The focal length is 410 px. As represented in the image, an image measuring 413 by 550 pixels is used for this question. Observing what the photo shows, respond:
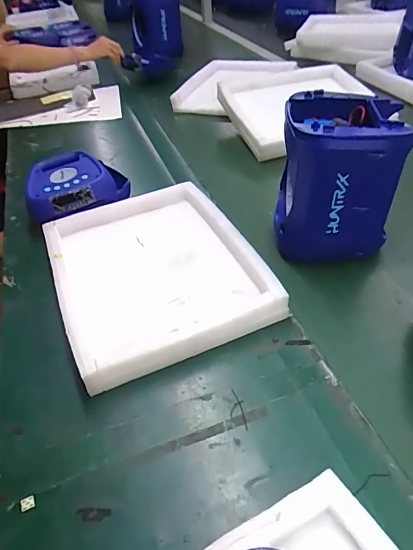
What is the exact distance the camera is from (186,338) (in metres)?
0.505

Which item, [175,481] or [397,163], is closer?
[175,481]

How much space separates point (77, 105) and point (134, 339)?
3.188 ft

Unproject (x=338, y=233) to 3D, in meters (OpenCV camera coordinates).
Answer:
(0.200, -0.063, 0.620)

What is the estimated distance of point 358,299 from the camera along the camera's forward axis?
27.28 inches

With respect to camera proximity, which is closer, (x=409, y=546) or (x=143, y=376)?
(x=409, y=546)

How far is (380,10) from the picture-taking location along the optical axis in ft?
6.201

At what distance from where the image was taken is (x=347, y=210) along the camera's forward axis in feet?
1.949

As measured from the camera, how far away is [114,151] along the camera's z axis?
100.5 cm

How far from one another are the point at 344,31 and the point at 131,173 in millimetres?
1395

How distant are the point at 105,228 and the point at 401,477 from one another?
0.569 meters

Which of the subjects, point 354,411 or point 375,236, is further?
point 375,236

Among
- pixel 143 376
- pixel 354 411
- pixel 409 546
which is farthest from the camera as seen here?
pixel 143 376

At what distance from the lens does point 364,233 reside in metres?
0.631

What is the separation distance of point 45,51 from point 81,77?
0.621 feet

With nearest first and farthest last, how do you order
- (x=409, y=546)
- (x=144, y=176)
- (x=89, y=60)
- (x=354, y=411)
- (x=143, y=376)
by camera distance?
1. (x=409, y=546)
2. (x=354, y=411)
3. (x=143, y=376)
4. (x=144, y=176)
5. (x=89, y=60)

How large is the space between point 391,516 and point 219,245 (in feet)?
1.350

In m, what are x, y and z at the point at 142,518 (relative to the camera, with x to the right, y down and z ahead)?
(-0.063, 0.239, 0.402)

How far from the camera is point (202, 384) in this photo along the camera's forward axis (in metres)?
0.506

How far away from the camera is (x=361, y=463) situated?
426mm

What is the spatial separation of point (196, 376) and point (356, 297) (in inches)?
13.12

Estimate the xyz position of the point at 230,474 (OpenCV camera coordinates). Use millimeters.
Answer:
(25, 207, 426)

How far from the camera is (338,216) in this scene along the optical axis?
0.596m
